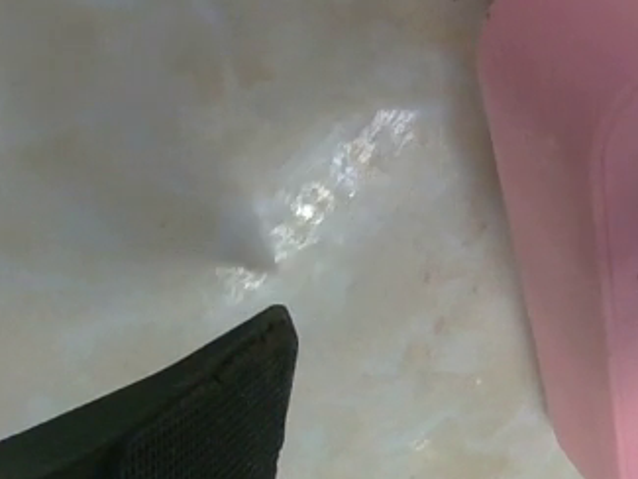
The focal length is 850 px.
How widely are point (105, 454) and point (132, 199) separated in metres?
0.07

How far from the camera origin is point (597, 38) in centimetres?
10.7

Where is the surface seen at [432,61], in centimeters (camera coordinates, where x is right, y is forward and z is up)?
(2.0, 14.8, 3.1)

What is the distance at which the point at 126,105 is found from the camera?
5.67 inches

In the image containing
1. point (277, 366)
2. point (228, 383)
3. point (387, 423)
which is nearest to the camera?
point (228, 383)

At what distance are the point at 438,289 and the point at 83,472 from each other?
102 mm

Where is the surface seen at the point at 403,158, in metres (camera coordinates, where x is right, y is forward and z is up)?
(0.016, 0.158, 0.015)

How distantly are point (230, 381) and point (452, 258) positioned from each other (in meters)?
0.07

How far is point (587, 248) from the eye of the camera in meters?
0.12

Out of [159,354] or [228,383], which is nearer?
[228,383]

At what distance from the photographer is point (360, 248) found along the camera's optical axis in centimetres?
16.7

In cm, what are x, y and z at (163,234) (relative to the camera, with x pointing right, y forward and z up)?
(-2.6, 15.8, 0.1)

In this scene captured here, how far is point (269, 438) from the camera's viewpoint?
0.14m

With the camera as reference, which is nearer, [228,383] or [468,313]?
[228,383]

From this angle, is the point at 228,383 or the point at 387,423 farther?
the point at 387,423

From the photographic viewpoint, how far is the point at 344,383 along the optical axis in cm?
18.5

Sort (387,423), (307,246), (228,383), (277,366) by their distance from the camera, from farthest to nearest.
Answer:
(387,423) → (307,246) → (277,366) → (228,383)

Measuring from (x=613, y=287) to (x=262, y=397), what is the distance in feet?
0.18

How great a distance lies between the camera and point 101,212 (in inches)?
6.05

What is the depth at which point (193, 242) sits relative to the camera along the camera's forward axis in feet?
0.52

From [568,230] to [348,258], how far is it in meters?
0.05

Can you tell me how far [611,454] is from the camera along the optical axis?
160 mm
